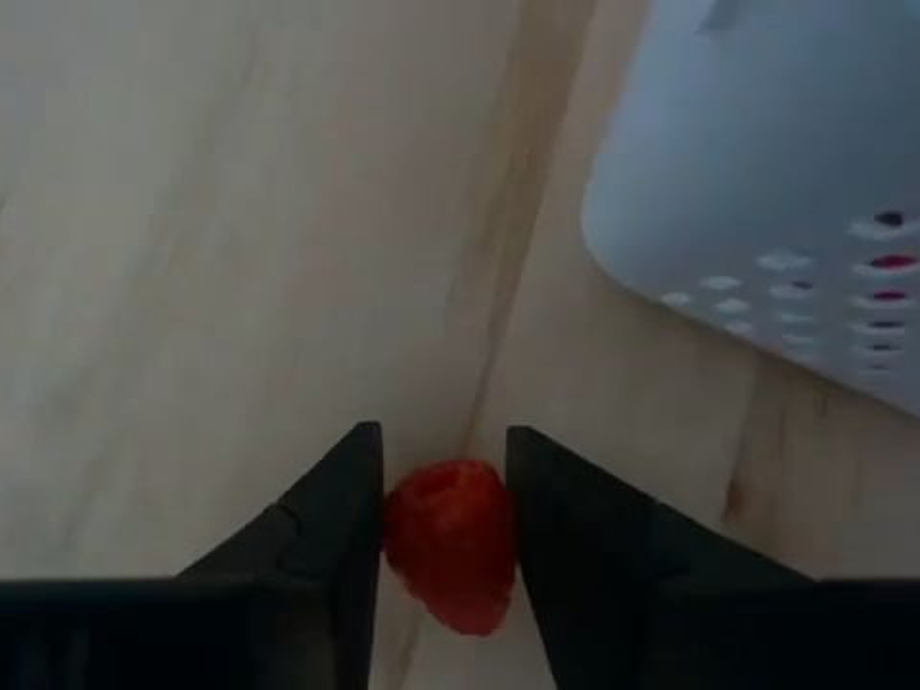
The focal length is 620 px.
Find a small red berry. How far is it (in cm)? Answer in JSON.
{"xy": [445, 547], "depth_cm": 9.5}
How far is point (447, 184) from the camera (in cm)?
12.5
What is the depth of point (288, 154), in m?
0.128
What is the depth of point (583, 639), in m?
0.074
